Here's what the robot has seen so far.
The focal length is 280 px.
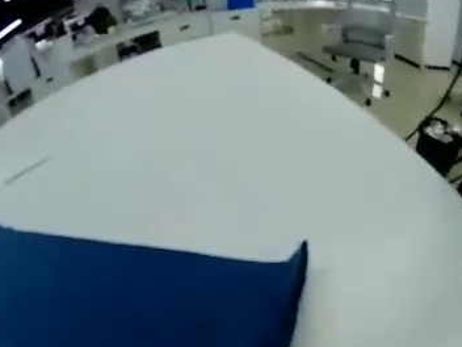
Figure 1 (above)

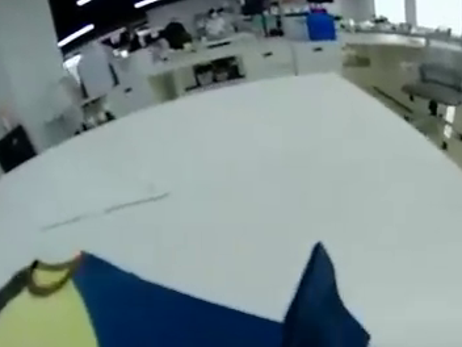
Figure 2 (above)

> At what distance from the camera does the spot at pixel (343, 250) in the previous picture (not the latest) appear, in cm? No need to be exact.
Roughly 17cm from the viewpoint.
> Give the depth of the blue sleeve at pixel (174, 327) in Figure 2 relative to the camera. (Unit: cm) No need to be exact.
Looks like 22cm.
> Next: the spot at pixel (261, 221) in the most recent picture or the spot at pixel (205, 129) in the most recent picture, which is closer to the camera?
The spot at pixel (261, 221) in the most recent picture.
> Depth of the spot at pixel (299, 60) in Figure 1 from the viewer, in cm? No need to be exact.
I'd say 297cm.
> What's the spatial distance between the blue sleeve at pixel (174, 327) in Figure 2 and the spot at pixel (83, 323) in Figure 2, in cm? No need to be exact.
Approximately 11cm.
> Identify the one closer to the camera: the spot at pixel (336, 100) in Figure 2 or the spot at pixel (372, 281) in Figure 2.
Going with the spot at pixel (372, 281) in Figure 2.
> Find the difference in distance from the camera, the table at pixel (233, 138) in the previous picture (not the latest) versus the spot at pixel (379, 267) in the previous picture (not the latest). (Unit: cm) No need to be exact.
The table at pixel (233, 138) in the previous picture (not the latest) is 15cm farther back.
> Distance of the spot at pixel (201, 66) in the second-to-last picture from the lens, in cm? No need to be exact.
I'd say 58cm.
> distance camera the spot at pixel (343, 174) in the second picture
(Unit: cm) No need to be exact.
Depth: 37cm.
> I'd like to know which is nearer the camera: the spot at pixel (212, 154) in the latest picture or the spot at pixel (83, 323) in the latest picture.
The closer one is the spot at pixel (83, 323) in the latest picture.
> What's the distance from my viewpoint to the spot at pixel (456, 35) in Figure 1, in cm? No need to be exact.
Estimated at 292cm.
